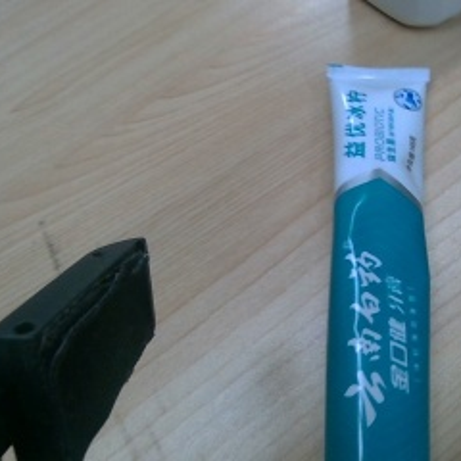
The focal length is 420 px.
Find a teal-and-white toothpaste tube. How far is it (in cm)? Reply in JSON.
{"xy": [377, 289], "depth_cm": 13.7}
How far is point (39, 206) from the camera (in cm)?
20.1
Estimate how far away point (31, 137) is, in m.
0.22
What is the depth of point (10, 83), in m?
0.24
